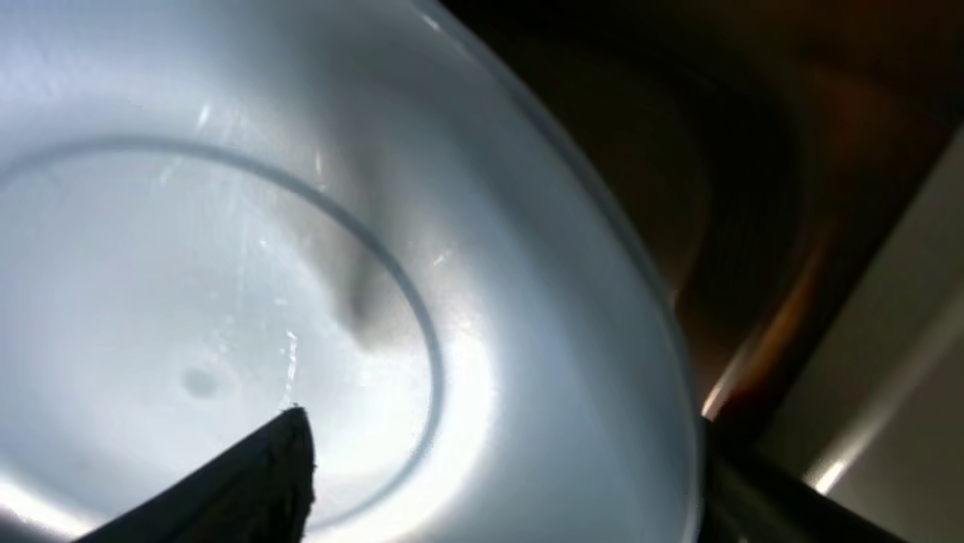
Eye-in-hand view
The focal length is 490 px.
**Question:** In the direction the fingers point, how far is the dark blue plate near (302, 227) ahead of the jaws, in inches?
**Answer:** 0.8 in from the fingertips.

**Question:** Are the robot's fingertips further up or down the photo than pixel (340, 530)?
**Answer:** The robot's fingertips are further up in the photo.

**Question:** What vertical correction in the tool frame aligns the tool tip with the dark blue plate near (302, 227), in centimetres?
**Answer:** The gripper should go 3.8 cm up.

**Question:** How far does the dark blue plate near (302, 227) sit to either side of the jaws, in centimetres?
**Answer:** It's 3.5 cm left.

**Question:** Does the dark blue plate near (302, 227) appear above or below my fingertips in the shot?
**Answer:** The dark blue plate near (302, 227) appears above the fingertips in the shot.

